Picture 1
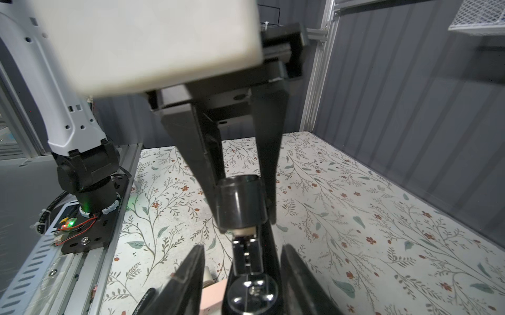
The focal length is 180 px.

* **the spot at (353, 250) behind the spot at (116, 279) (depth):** 5.8 cm
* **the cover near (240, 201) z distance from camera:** 9.0 cm
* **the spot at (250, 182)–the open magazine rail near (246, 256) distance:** 3.3 cm
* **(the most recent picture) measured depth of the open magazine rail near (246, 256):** 8.2 cm
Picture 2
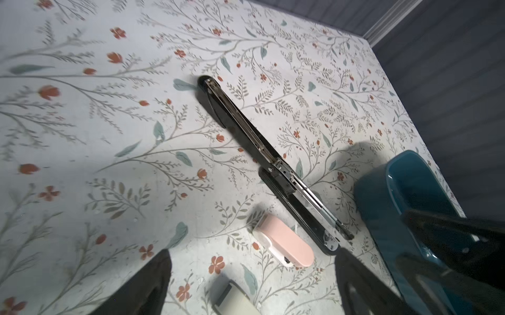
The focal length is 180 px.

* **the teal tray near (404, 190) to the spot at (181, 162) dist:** 42.4 cm
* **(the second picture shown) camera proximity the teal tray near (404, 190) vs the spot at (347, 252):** The spot at (347, 252)
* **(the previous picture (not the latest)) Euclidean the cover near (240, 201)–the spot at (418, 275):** 40.5 cm
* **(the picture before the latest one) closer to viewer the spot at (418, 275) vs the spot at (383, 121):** The spot at (418, 275)
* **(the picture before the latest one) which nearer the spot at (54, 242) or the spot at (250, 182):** The spot at (250, 182)
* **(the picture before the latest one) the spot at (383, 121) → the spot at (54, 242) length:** 86.3 cm
